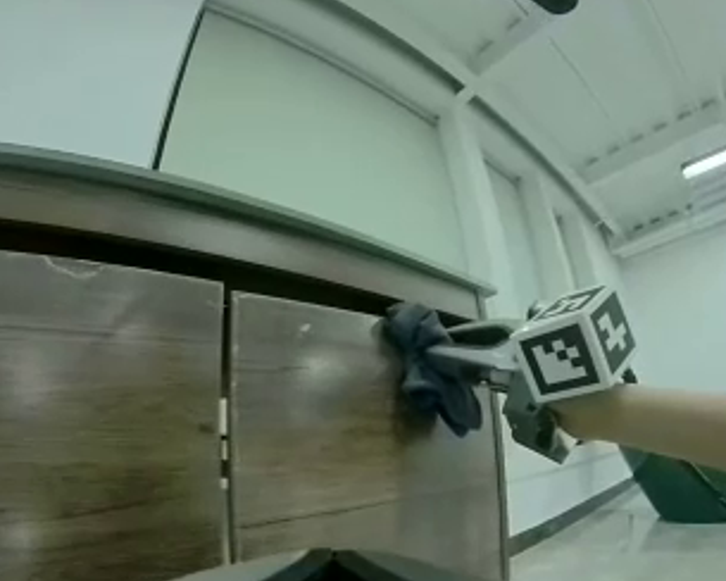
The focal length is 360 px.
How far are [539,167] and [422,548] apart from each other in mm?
3197

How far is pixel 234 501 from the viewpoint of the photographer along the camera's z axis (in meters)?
0.230

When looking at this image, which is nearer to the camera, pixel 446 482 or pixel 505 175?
pixel 446 482

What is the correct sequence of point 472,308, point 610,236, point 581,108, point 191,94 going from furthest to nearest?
1. point 610,236
2. point 581,108
3. point 191,94
4. point 472,308

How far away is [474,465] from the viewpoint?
0.409m

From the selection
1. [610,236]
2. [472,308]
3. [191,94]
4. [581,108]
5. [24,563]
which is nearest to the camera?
[24,563]

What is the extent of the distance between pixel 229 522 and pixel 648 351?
4.522m

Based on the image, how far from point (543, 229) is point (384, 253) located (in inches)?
106.50

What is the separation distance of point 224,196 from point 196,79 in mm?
1297

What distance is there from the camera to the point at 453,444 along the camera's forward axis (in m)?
0.399

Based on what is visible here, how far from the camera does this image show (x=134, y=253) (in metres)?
0.264

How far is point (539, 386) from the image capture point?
10.88 inches

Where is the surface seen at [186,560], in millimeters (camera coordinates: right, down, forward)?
(-126, 191, 191)

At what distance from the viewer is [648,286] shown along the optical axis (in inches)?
141.55

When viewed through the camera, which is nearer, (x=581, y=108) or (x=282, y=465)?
(x=282, y=465)

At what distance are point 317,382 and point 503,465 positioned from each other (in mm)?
307

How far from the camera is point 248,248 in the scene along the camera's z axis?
32.2cm

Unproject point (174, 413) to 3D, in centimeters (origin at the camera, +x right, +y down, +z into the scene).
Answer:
(-13.9, 8.7, 23.2)

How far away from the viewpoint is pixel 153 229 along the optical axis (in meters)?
0.271

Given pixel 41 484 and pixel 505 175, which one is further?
pixel 505 175

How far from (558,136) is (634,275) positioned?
6.607ft

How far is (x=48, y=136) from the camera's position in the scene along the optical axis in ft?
2.329

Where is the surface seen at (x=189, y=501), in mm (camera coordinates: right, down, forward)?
(-126, 150, 211)
